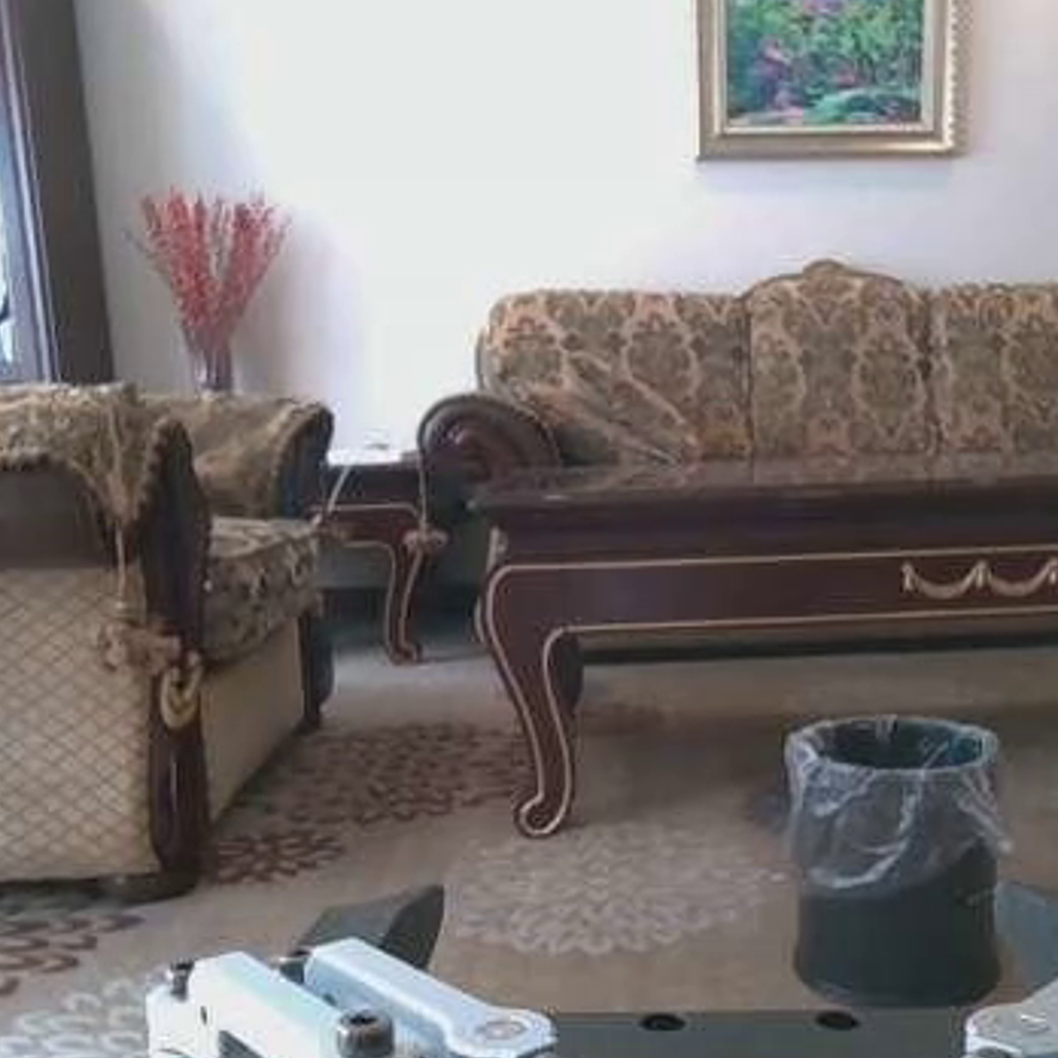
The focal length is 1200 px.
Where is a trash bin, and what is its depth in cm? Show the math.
Location: (898, 816)
Opposite edges: (796, 866), (1002, 856)
Span in the image = √((1002 - 796)² + (866 - 856)²) = 206 px
Real span ≈ 21.3 cm
Distance = focal length × real span / span in the image = 1200 × 21.3 / 206 = 124.1 cm
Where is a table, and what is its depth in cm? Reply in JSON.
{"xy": [1023, 539], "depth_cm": 175.2}
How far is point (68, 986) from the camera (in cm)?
134.8
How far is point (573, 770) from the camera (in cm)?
179.3
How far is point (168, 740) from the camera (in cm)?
154.9
